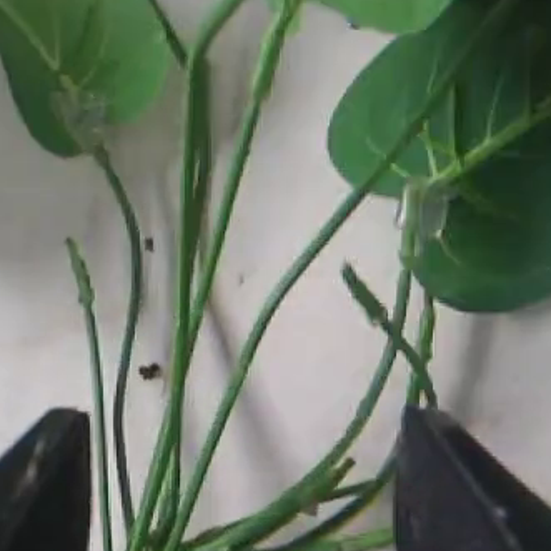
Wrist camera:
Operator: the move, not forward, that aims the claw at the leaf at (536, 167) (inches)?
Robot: It needs 2.8 inches to the right and 0.8 inches up.
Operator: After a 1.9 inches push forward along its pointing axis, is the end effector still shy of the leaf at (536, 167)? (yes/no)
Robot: yes
